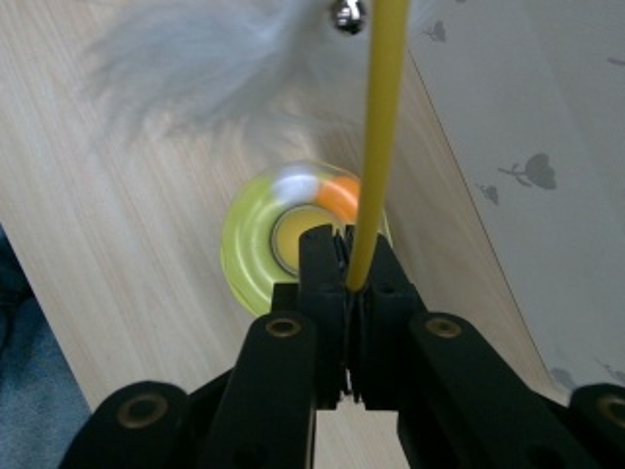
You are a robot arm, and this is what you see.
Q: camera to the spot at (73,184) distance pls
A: 0.262 m.
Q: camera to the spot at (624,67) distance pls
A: 0.143 m.
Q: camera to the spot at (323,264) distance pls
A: 0.094 m.
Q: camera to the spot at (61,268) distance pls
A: 0.261 m.
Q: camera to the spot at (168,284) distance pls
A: 0.267 m.
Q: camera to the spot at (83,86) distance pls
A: 0.263 m.
